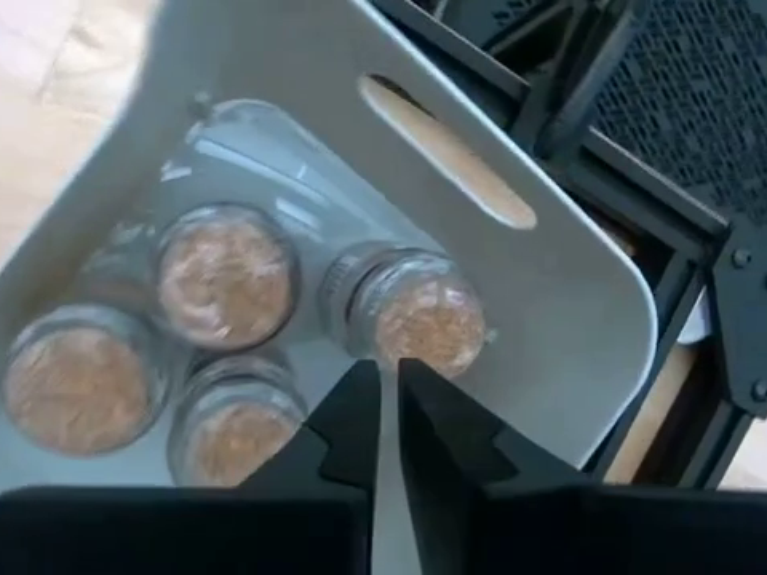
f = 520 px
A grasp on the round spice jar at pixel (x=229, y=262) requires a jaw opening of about 1.3 inches.
